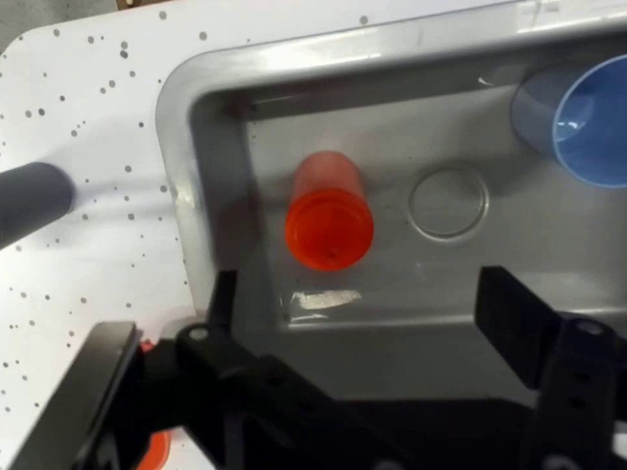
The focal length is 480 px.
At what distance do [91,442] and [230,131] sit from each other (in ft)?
0.596

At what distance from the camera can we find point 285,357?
0.878 ft

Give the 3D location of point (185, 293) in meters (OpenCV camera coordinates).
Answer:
(-0.061, 0.028, 0.225)

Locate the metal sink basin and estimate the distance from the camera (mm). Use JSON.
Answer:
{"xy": [314, 61], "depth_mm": 180}

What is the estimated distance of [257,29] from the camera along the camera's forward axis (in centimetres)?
18.3

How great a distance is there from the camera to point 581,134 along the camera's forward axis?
21.4cm

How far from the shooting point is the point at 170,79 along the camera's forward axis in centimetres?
18.9

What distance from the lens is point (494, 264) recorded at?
270 mm

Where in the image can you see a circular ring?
[449,201]

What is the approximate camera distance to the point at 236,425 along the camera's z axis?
93 millimetres

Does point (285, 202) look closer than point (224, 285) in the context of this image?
No

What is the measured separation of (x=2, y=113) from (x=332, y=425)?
20.5 centimetres

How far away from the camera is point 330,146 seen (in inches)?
10.11

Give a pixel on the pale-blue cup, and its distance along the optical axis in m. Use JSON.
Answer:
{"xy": [614, 121], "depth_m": 0.204}

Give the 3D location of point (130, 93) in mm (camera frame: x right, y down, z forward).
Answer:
(-76, -59, 195)

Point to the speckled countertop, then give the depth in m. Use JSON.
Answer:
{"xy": [117, 281], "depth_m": 0.226}

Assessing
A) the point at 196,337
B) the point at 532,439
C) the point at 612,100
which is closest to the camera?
the point at 532,439

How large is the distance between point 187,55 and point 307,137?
0.279 ft

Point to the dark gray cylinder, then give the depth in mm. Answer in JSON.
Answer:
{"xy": [3, 209], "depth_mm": 170}

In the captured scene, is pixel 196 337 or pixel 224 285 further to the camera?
pixel 224 285

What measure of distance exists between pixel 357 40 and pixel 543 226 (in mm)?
151

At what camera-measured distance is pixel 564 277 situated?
26.9cm

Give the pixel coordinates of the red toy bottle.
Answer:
[328, 212]
